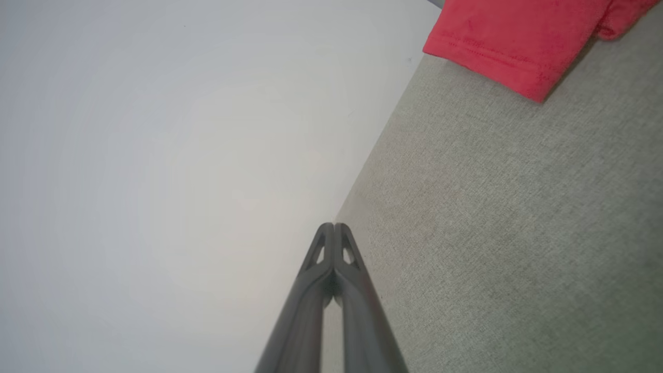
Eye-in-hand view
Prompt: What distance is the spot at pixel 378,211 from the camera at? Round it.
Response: 30 centimetres.

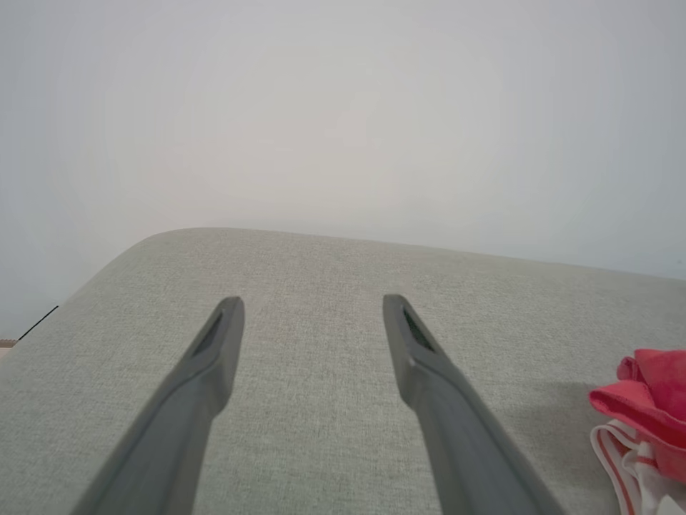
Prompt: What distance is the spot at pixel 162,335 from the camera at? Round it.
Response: 26 centimetres.

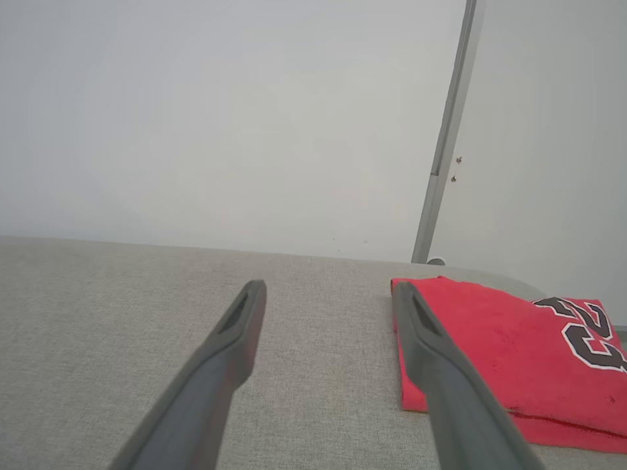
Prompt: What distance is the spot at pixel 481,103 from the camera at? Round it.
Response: 60 centimetres.

